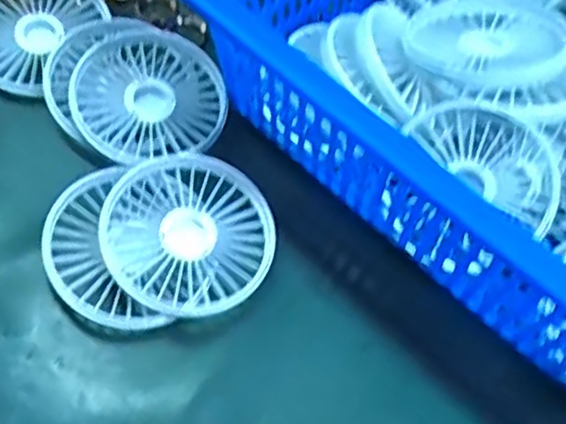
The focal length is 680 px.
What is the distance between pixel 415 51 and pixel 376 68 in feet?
0.09

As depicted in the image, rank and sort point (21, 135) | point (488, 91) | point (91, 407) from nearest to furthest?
point (91, 407) < point (488, 91) < point (21, 135)

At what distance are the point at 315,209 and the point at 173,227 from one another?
9.6cm

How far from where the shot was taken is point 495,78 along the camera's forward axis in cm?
36.5

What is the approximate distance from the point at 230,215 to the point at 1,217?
0.12 metres

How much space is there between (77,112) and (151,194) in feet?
0.22

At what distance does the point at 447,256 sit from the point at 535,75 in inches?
4.32

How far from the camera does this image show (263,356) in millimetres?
345

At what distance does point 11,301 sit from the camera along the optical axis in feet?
1.13

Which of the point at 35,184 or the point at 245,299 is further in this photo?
the point at 35,184

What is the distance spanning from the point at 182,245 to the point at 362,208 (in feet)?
0.33

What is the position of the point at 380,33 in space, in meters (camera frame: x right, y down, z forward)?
(0.054, -0.100, 0.382)

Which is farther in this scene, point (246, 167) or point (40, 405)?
point (246, 167)

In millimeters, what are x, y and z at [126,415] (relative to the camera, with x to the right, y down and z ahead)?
(-74, 96, 318)

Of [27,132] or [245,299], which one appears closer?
[245,299]

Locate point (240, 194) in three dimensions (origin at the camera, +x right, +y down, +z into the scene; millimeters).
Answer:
(-23, -9, 373)

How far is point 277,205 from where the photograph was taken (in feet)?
1.32

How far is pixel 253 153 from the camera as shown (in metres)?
0.41

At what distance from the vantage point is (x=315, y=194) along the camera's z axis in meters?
0.42

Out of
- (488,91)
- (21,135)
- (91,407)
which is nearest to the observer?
(91,407)

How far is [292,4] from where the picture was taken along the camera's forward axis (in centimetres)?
42.1

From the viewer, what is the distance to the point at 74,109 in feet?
1.25

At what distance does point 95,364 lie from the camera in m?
0.33
